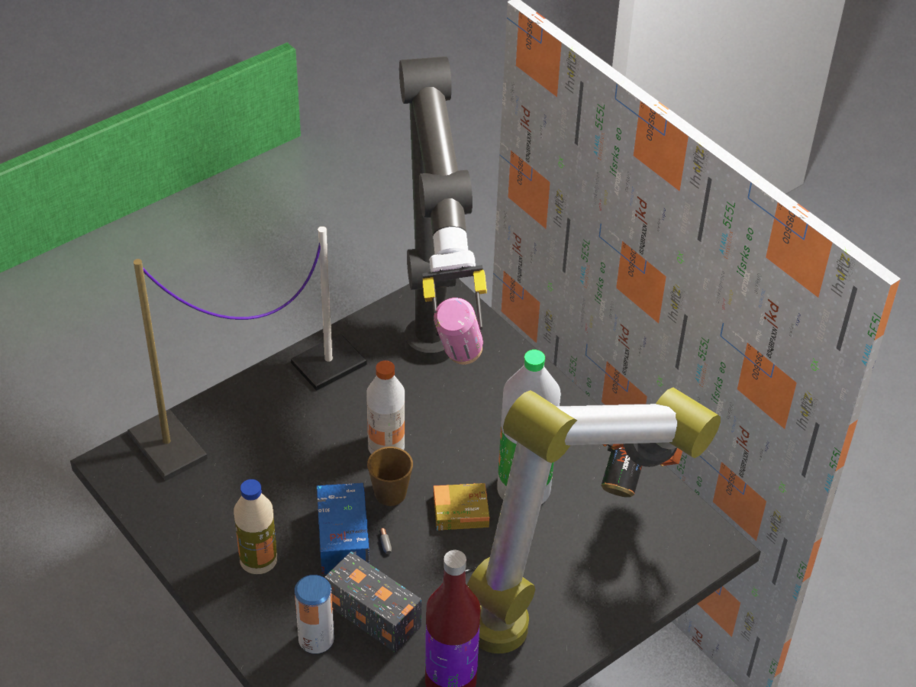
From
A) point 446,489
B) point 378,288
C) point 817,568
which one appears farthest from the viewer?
point 378,288

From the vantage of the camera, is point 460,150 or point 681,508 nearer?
point 681,508

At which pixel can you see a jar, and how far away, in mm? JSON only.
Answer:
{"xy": [459, 330], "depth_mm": 2401}

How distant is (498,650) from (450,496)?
0.289m

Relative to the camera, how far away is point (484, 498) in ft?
8.644

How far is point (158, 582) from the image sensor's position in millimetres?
3268

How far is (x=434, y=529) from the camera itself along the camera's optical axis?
262.4 centimetres

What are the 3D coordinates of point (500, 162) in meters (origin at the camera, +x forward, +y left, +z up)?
(2.981, -0.077, 0.329)

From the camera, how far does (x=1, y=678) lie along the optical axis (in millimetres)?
3106

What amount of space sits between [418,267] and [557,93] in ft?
1.218

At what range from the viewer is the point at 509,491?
2286mm

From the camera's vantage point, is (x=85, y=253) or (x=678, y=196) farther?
(x=85, y=253)

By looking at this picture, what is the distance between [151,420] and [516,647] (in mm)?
741

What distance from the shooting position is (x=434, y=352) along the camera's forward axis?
285.0 centimetres

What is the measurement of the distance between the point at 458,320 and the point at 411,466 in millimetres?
320

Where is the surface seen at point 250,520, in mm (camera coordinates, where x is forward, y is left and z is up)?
(2463, 311, -266)

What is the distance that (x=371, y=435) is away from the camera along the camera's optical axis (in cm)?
269.3

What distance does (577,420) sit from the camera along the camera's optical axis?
7.278ft
